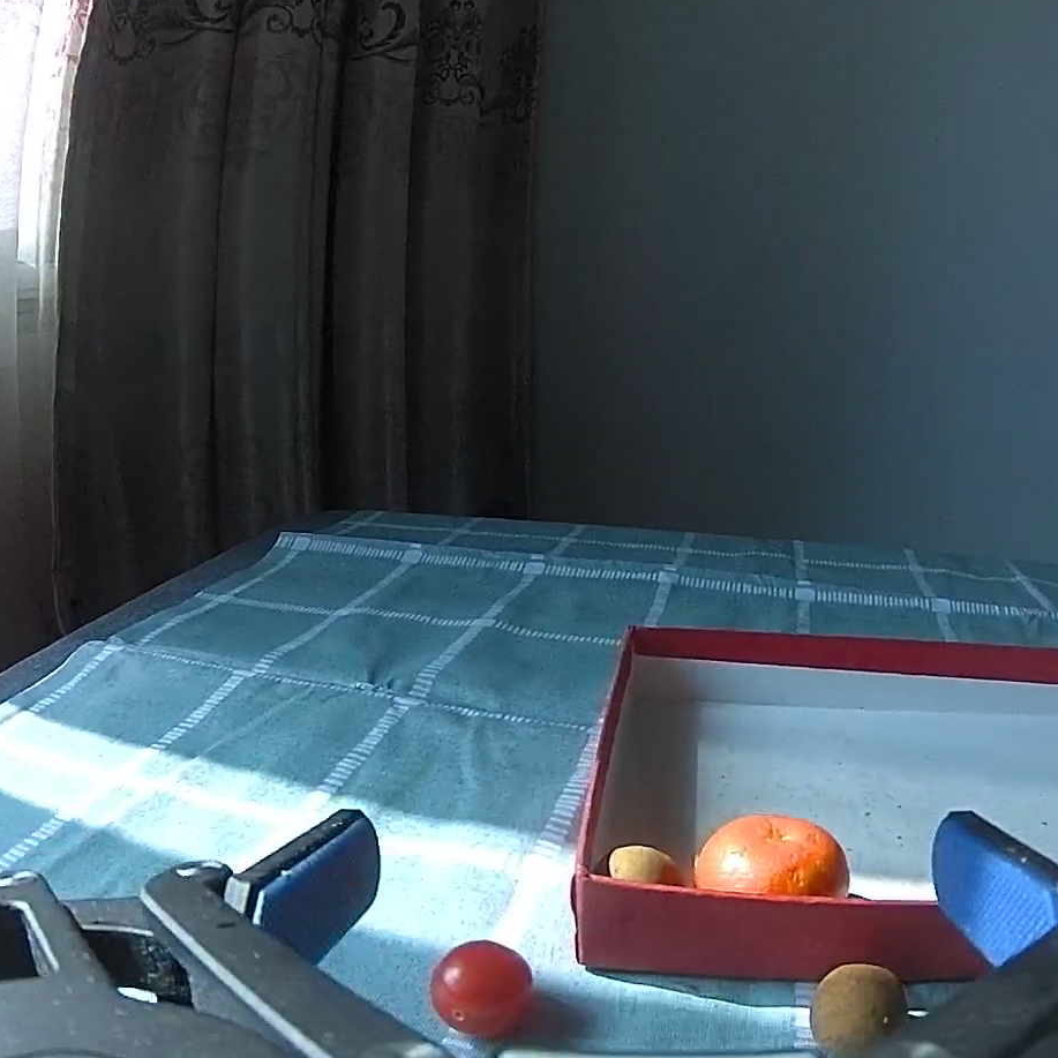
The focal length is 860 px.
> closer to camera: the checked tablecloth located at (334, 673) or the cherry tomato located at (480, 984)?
cherry tomato
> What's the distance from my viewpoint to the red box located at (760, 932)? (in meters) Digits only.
0.22
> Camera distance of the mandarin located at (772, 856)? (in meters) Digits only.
0.23
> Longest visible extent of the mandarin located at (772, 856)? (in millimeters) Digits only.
42
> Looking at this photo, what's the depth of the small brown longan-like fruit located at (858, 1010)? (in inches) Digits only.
8
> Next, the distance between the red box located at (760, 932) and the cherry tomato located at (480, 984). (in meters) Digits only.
0.07
